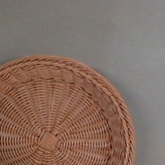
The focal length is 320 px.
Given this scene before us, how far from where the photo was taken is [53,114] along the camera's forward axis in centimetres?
56.0

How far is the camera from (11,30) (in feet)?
1.87

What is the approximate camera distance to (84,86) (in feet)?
1.78

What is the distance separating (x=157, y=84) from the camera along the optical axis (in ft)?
1.86

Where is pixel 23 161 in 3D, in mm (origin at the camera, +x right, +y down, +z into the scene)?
(-105, 140, 563)

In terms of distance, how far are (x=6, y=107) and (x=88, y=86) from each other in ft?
0.48

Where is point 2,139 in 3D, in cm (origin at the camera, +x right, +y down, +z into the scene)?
(-14.0, 10.0, 56.2)

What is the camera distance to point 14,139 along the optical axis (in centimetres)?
56.2

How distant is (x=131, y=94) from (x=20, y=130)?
0.676ft

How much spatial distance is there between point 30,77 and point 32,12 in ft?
0.36

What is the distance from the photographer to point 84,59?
568 mm

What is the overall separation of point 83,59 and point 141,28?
113 mm

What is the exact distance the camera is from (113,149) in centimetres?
55.0

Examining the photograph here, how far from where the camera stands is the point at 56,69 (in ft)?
1.73
